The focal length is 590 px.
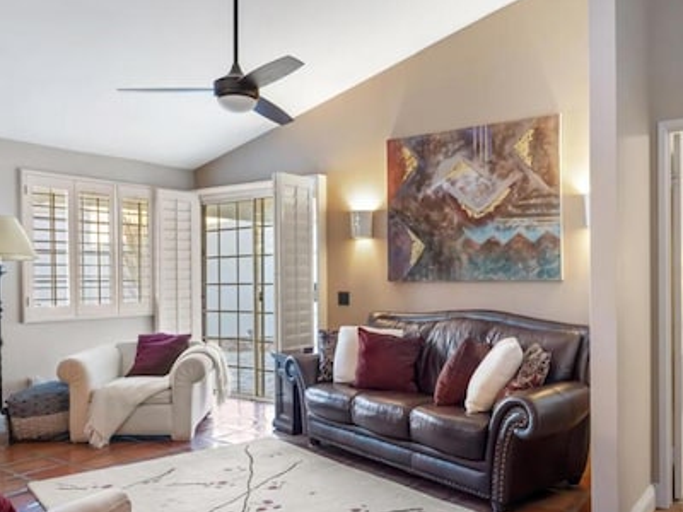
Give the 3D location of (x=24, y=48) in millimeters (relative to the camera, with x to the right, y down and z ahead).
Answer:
(-2096, -1380, 4193)

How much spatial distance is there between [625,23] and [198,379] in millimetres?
3864

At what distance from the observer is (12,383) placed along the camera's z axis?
5.39 m

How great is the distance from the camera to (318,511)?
3.18 metres

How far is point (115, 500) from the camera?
169 centimetres

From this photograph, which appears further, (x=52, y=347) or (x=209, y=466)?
(x=52, y=347)

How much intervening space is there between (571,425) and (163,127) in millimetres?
4460

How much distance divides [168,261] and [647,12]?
497cm

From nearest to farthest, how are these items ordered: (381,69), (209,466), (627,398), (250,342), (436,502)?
(627,398) < (436,502) < (209,466) < (381,69) < (250,342)

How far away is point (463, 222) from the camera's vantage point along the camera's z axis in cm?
470

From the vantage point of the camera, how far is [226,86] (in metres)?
3.33

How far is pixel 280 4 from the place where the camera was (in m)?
4.09

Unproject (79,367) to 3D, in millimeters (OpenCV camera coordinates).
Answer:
(-2009, 871, 4728)

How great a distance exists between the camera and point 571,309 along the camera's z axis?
4.11 m

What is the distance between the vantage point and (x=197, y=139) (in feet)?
20.1

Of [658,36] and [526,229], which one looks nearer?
[658,36]

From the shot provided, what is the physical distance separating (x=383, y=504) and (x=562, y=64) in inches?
128

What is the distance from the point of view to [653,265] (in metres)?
3.12

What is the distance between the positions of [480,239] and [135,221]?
11.9ft

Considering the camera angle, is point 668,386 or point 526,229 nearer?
point 668,386

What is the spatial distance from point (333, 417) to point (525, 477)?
1.49m

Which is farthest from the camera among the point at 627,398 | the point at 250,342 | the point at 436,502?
the point at 250,342

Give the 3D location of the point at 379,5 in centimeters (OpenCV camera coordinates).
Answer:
(29, -181, 432)
